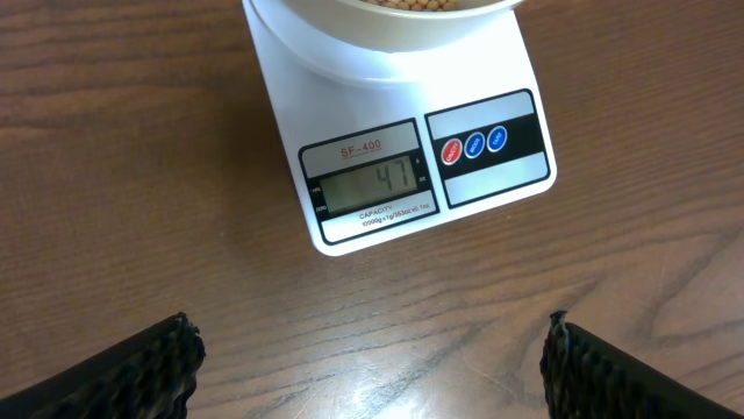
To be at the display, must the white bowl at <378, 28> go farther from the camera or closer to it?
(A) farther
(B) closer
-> A
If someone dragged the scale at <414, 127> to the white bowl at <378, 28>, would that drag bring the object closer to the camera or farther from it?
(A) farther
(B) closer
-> B
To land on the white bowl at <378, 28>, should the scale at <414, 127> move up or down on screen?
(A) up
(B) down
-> A
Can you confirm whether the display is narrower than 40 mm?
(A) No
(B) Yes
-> B
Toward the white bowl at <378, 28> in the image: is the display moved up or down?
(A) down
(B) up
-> B
